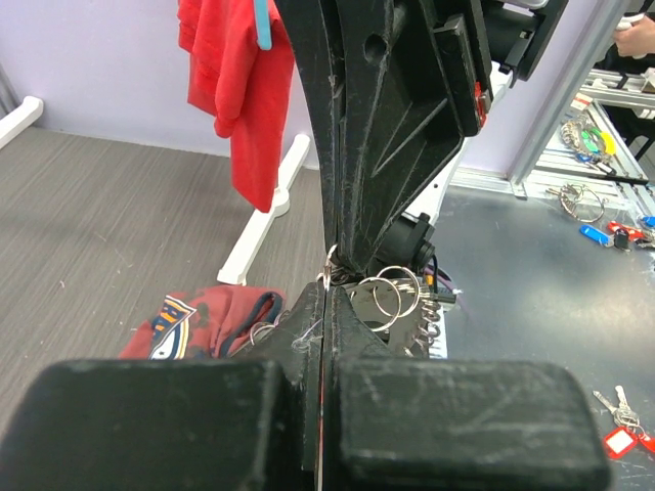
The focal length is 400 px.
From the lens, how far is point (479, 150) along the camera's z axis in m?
0.755

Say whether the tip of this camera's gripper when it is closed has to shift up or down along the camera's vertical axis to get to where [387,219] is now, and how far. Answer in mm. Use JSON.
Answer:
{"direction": "up", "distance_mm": 28}

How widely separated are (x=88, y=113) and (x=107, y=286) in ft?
1.457

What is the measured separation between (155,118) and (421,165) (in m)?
0.747

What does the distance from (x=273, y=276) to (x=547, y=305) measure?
16.00 inches

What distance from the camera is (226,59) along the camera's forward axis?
0.365 metres

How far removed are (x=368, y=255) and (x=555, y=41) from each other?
2.083 feet

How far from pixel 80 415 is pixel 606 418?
61.0 cm

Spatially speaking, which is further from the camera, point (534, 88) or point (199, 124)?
point (199, 124)

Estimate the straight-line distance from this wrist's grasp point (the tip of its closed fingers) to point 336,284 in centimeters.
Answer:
1.0

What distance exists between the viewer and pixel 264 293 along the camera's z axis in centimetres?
54.7

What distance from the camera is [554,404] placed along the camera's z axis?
1.27 inches

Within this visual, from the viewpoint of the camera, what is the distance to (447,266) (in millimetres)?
625

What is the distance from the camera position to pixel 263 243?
62.4 centimetres

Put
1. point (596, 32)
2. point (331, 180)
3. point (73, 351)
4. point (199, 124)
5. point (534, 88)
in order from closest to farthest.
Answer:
point (331, 180)
point (73, 351)
point (596, 32)
point (534, 88)
point (199, 124)

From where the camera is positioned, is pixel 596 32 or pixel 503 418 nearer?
pixel 503 418

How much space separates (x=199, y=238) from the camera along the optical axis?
0.619 m

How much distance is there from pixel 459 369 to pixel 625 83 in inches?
55.29

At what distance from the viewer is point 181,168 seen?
0.726 meters

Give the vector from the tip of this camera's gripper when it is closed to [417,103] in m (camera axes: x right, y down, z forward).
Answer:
(0.040, -0.077, 0.017)

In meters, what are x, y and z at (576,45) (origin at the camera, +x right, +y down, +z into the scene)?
(0.377, -0.305, 0.599)

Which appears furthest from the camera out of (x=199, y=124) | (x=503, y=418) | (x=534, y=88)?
(x=199, y=124)

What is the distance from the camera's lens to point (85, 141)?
2.472 ft

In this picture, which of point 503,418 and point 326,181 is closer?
point 503,418

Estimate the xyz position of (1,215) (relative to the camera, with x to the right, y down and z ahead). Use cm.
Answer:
(-50.7, -4.9, 61.6)

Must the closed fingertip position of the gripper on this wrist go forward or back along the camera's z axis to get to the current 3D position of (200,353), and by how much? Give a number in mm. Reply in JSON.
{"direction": "forward", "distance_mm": 294}

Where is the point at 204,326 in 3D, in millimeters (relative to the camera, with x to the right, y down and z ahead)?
(-143, 93, 465)
